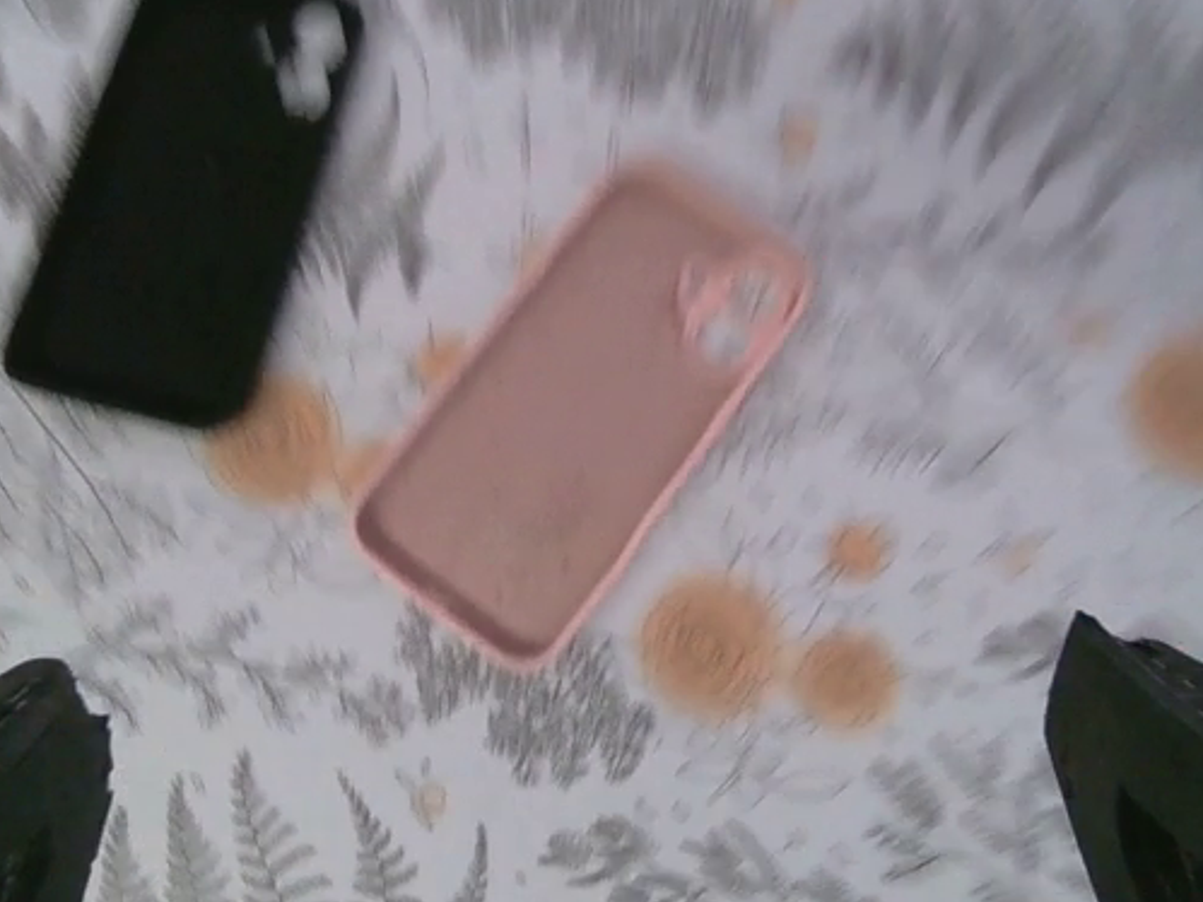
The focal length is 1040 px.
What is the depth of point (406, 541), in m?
0.312
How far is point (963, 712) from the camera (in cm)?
30.7
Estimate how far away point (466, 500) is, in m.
0.315
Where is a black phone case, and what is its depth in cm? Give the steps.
Position in the image: (155, 295)
Opposite edges: (78, 154), (303, 227)
Apparent span = √((303 - 78)² + (227 - 154)²) = 237 px
Actual span ≈ 7.7 cm
Depth = focal length × actual span / apparent span = 1040 × 7.7 / 237 = 33.8 cm
